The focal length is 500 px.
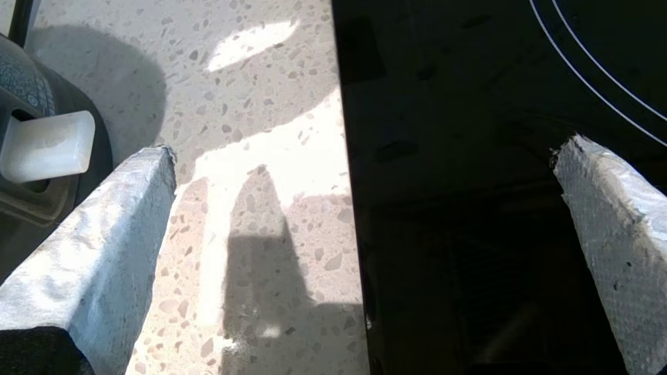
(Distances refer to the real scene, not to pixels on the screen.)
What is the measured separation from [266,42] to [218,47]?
0.021 m

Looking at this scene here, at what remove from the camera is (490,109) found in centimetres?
15.3

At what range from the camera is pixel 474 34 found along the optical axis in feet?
0.539

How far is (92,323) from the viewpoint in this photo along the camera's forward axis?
0.197 feet

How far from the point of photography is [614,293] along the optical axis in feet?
0.243

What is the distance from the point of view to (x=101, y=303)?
62mm

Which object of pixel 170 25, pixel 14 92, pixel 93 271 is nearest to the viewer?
pixel 93 271

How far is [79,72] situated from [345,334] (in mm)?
164

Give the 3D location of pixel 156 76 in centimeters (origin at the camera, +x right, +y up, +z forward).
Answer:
(-7.2, 4.5, 20.1)

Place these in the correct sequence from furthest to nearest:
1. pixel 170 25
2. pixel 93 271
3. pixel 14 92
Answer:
pixel 170 25
pixel 14 92
pixel 93 271

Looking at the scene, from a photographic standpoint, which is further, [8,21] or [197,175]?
[8,21]

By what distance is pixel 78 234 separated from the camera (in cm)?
6.6

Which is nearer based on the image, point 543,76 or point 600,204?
point 600,204

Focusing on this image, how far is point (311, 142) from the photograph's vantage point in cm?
17.0

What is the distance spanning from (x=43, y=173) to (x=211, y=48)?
8.8cm

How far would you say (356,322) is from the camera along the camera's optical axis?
0.474 ft

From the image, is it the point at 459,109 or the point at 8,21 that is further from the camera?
the point at 8,21

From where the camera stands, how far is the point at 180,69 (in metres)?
0.199

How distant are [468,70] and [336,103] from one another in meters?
0.044

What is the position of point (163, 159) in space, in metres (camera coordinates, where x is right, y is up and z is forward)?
(-0.030, 0.005, 0.087)

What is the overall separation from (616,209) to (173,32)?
0.186m

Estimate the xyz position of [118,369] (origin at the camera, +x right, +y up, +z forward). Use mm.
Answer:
(-29, -25, 67)
